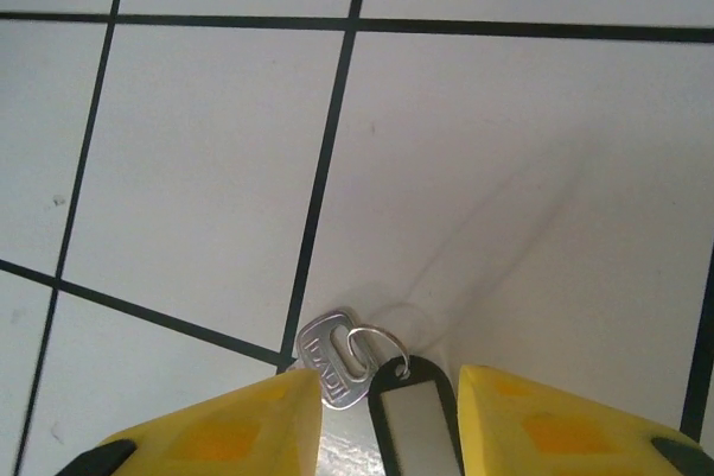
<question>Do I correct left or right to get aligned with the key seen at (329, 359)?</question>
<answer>left</answer>
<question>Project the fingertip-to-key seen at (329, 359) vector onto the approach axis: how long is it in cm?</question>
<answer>3.1 cm</answer>
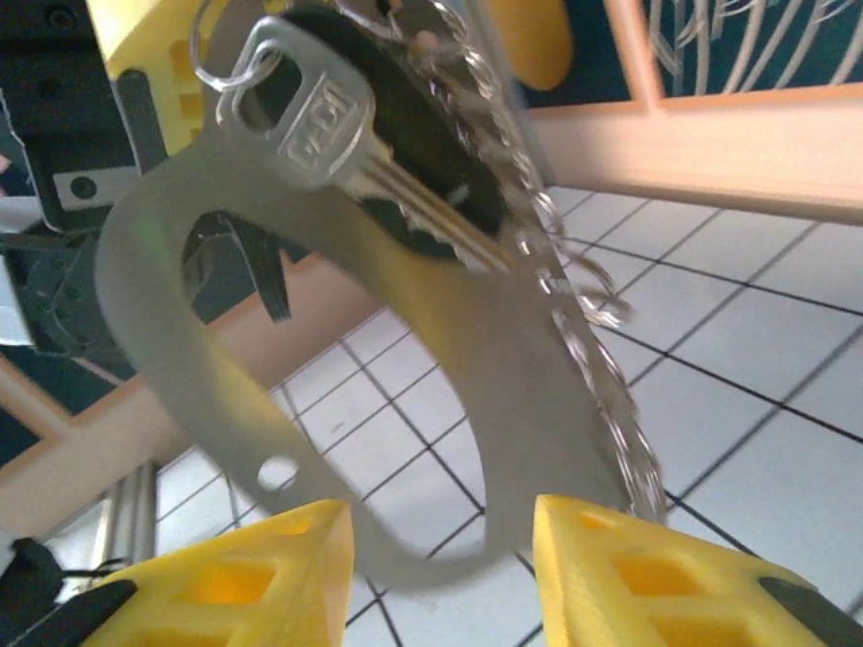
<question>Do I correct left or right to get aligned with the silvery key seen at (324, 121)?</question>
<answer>left</answer>
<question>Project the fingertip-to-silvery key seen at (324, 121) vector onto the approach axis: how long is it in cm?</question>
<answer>1.5 cm</answer>
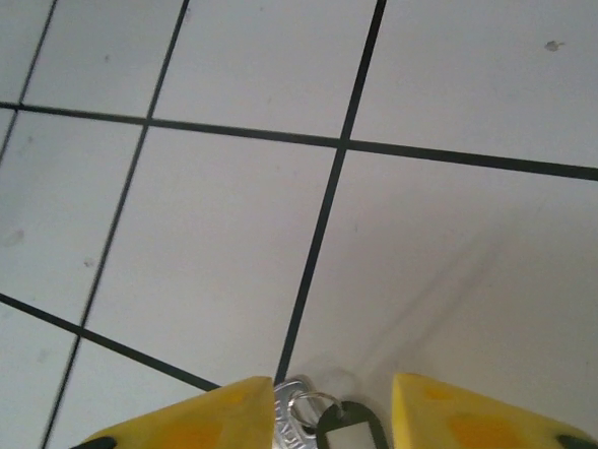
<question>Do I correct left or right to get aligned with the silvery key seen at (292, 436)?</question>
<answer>left</answer>
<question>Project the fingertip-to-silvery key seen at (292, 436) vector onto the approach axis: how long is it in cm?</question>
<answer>2.5 cm</answer>
